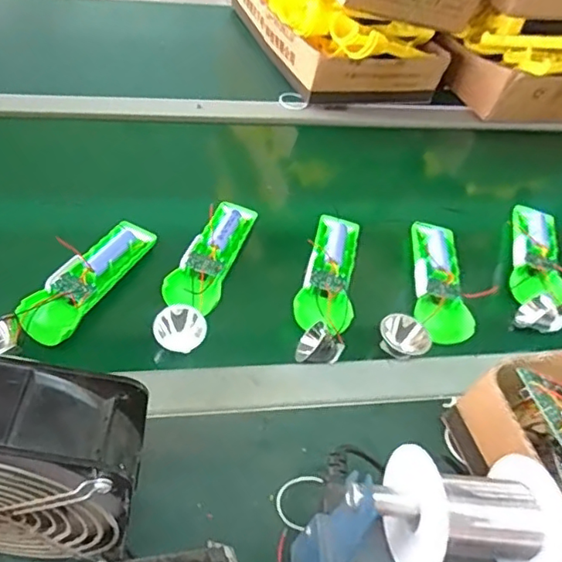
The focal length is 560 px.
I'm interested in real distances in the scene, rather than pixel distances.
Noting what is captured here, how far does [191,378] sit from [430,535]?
0.720 ft

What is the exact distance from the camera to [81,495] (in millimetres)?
257

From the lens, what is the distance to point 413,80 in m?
0.87

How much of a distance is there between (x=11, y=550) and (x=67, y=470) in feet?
0.43

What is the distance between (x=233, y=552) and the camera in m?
0.38

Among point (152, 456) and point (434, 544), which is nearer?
point (434, 544)

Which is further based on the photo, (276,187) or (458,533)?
(276,187)

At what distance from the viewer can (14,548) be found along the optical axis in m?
0.32

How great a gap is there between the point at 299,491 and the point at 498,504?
144 millimetres

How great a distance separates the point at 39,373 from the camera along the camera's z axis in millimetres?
267

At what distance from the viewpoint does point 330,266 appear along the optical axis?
570mm

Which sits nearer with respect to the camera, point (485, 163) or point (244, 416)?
point (244, 416)

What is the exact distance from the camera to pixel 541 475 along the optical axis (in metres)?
0.34

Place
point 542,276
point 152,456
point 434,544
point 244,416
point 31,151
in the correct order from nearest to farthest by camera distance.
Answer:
1. point 434,544
2. point 152,456
3. point 244,416
4. point 542,276
5. point 31,151

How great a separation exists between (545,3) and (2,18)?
2.760 ft

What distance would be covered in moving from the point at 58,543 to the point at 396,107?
2.547 ft

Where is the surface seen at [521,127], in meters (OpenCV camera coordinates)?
(0.351, -0.237, 0.929)

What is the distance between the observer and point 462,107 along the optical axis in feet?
3.04

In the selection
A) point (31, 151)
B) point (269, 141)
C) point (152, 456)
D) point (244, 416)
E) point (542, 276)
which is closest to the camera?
point (152, 456)

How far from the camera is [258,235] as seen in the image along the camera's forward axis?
1034 mm

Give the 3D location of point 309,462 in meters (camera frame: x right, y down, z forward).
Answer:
(0.016, 0.138, 0.438)

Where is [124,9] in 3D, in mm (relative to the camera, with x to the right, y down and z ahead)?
(-310, -527, 1024)

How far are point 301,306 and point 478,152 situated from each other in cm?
56.7
